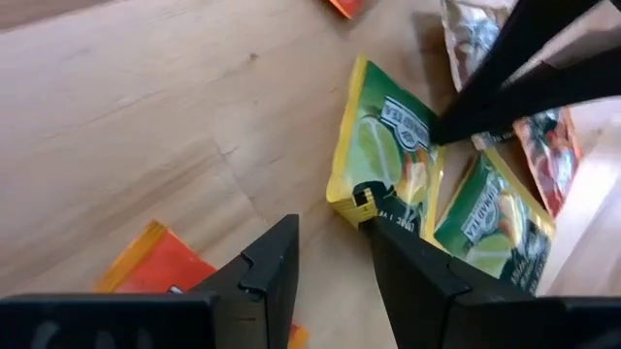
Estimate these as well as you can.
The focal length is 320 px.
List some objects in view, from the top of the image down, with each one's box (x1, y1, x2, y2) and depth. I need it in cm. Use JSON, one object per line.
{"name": "red packet", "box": [514, 108, 582, 217], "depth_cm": 19.2}
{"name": "red packet", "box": [94, 221, 309, 349], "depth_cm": 9.1}

